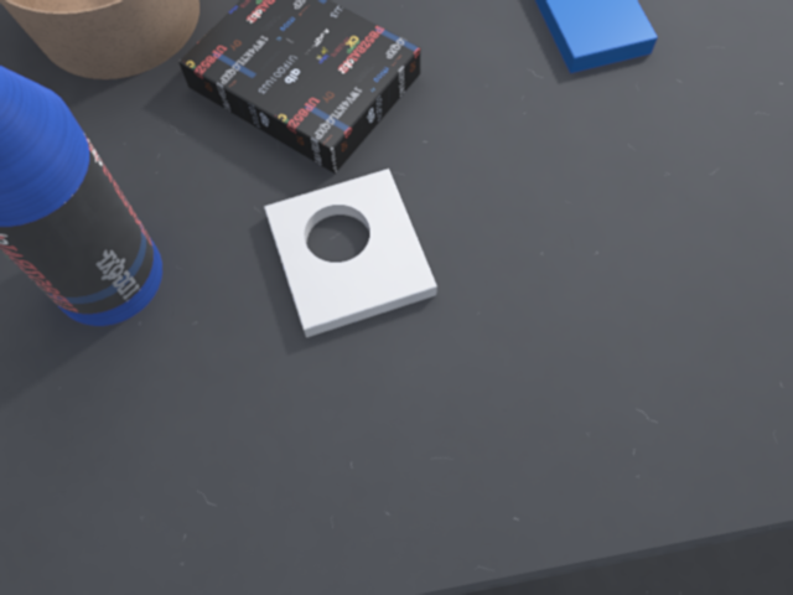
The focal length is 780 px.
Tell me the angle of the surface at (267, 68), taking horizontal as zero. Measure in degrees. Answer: 0
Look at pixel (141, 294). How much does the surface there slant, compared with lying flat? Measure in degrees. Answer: 90
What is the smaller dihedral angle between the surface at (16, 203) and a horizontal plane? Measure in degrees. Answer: 89
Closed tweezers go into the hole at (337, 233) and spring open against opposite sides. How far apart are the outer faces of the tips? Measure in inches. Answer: 1.3
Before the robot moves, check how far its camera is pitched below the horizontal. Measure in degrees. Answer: 66
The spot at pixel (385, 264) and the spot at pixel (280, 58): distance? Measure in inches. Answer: 5.2
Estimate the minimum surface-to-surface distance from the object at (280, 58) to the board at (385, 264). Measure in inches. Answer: 0.5
